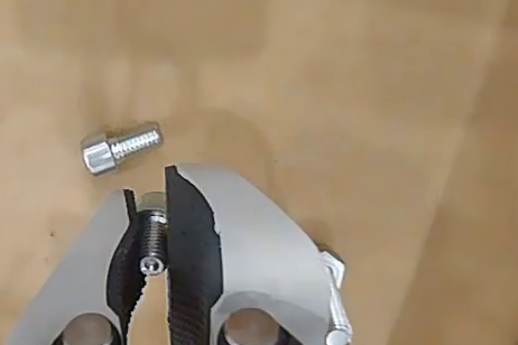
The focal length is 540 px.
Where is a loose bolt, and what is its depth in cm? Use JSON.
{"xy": [121, 150], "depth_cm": 14.7}
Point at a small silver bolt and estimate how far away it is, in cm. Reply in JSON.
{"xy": [149, 234], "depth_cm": 12.4}
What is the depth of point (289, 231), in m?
0.104
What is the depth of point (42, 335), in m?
0.092
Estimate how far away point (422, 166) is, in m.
0.149
